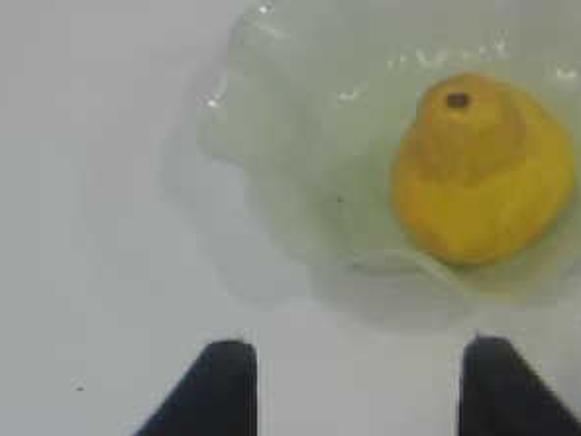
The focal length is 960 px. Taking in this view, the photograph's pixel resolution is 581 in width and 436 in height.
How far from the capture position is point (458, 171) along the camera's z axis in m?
0.35

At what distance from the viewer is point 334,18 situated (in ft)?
1.47

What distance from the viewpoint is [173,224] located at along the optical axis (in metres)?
0.43

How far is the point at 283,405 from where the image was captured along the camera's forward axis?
0.37 m

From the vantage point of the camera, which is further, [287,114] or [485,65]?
[485,65]

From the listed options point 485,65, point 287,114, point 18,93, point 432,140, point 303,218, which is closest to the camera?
point 432,140

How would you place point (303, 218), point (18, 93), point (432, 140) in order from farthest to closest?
1. point (18, 93)
2. point (303, 218)
3. point (432, 140)

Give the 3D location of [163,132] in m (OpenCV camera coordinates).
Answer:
(-0.062, -0.042, 0.472)

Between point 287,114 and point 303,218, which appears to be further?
point 287,114

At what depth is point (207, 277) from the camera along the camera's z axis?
0.41 meters

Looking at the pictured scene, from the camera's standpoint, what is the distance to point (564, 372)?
1.186ft

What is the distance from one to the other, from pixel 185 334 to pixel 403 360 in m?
0.09

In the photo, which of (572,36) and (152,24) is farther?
(152,24)

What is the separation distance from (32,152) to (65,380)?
133mm

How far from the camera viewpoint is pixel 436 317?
15.14 inches

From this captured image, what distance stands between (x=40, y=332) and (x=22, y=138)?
4.69 inches

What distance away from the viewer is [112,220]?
440 mm

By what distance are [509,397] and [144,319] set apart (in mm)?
315

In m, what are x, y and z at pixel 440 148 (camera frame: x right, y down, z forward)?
(0.054, -0.025, 0.344)

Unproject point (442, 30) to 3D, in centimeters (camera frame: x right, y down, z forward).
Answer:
(7.4, -9.2, 46.4)

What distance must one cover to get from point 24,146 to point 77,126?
27 mm

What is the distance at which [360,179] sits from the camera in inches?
17.03

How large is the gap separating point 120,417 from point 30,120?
18.1 centimetres
